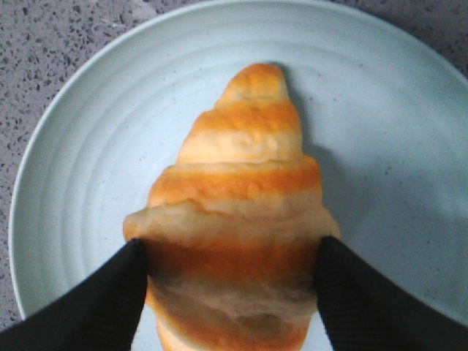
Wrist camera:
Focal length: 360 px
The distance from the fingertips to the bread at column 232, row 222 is 1.6 cm.
